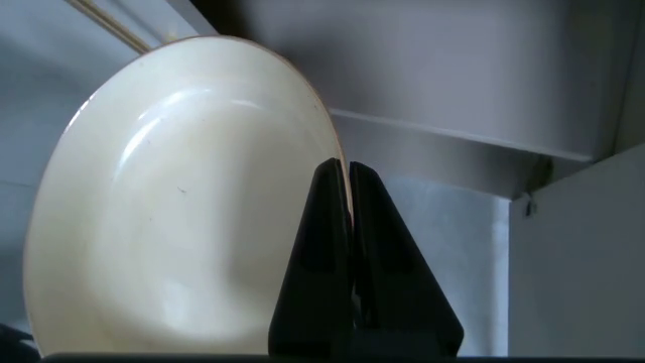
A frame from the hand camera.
The Euclidean distance from the surface at (110, 339) to the surface at (262, 307) measures seven centimetres.
The depth of the surface at (237, 254) is sixteen centimetres.
Between the surface at (454, 83) and the surface at (257, 82), the one that comes first in depth is the surface at (257, 82).
The surface at (454, 83) lies at a distance from the surface at (249, 330) of about thirty-nine centimetres.
Relative to the camera, the surface at (110, 339) sits at a depth of fifteen centimetres.
From the viewpoint of this photo, the surface at (262, 307) is fifteen centimetres away.
From where the picture was taken, the surface at (291, 126) is about fifteen centimetres away.
